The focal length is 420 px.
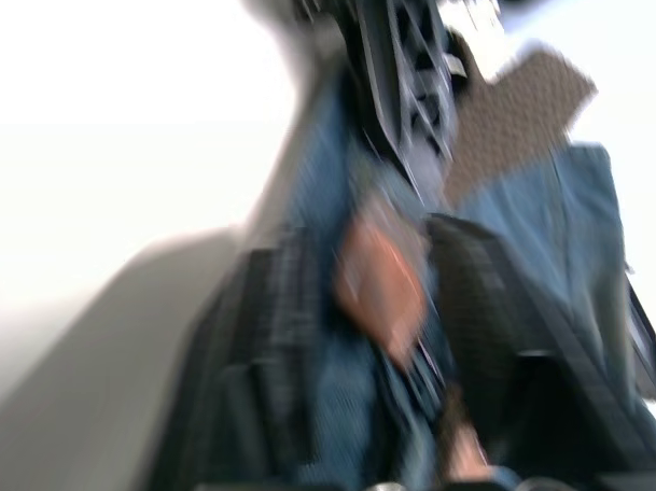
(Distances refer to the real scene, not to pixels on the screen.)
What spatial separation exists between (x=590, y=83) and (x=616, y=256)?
0.630 feet

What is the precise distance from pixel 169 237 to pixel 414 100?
0.337 feet

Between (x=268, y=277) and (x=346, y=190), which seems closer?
(x=268, y=277)

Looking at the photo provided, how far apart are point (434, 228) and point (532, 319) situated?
30mm

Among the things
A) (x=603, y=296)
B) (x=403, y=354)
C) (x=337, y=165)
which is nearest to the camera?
(x=403, y=354)

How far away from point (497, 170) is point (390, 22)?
7.8cm

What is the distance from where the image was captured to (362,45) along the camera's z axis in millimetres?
143

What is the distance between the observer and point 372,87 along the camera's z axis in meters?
0.143

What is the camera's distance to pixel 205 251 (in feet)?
0.280

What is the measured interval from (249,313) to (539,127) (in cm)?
15.9

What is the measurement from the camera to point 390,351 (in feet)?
0.336

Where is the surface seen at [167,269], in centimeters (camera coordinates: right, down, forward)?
(-3.0, 0.5, 7.9)

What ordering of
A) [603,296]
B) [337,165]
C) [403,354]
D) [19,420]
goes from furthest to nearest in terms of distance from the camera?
[603,296] → [337,165] → [403,354] → [19,420]

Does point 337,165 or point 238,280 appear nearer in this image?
point 238,280

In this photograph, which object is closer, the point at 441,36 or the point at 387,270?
the point at 387,270

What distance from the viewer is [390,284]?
0.355 ft

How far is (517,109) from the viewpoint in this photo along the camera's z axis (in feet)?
0.564

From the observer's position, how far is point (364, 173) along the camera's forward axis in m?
0.136

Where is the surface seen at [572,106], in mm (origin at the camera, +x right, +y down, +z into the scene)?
(102, -58, 173)

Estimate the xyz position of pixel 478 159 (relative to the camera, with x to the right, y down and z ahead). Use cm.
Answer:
(6.3, -3.6, 17.5)

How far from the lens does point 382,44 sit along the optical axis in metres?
0.141

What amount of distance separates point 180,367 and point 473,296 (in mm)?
51

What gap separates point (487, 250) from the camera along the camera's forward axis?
0.076 meters
